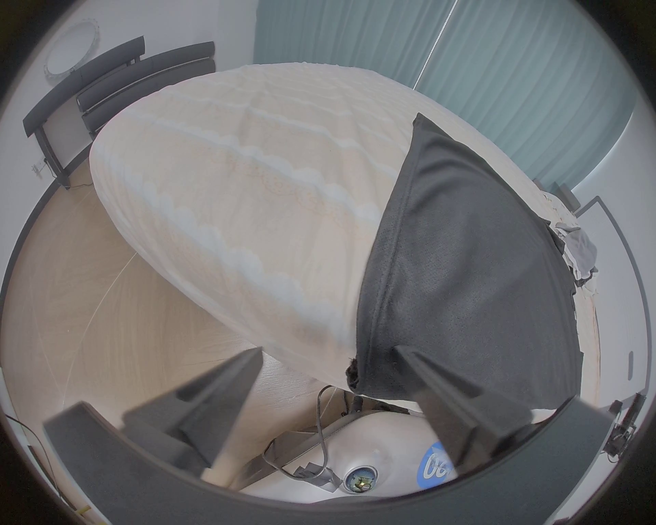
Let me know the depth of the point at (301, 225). It's roughly 0.11m from the lens.
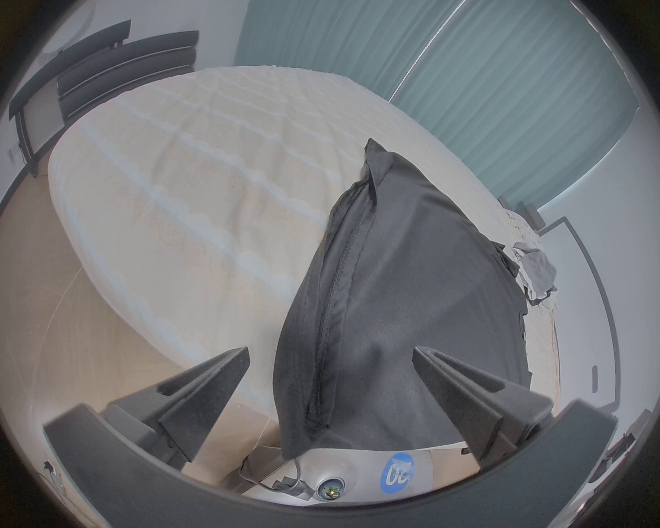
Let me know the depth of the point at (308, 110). It's roughly 0.29m from the lens.
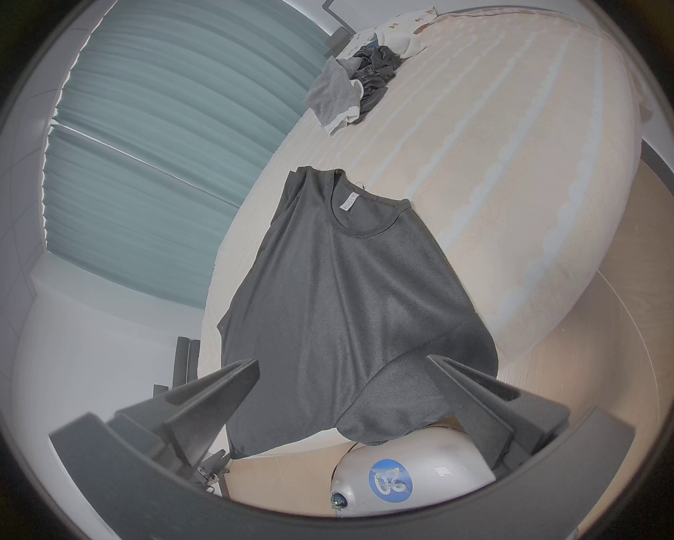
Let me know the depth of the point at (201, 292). It's roughly 2.08m from the lens.
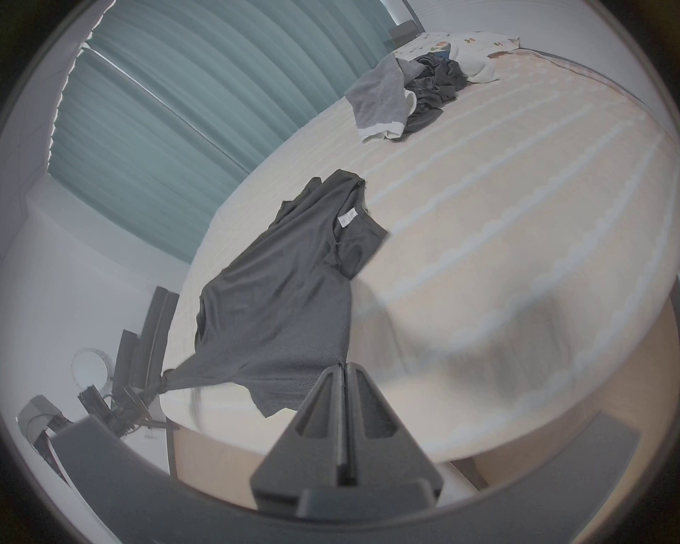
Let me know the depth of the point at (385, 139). It's roughly 0.35m from the lens.
